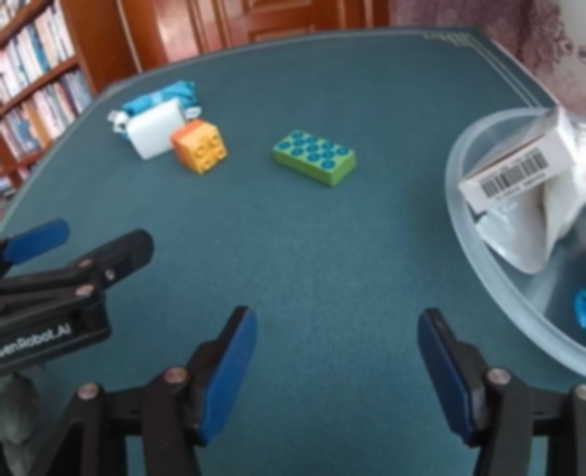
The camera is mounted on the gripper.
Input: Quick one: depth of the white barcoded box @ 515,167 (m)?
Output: 0.12
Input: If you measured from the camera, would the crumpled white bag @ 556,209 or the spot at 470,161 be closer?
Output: crumpled white bag @ 556,209
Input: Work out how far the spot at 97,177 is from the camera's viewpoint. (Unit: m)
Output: 0.32
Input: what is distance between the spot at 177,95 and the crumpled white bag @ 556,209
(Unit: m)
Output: 0.37
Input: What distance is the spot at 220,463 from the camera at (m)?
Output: 0.12
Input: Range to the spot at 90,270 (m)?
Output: 0.11
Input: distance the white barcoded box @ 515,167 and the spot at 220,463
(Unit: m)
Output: 0.20
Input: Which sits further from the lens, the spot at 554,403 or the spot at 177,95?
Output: spot at 177,95
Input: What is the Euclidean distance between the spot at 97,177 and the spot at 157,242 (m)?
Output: 0.18
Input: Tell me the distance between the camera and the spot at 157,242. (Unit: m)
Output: 0.23
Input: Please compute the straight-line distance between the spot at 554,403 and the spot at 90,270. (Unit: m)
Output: 0.17
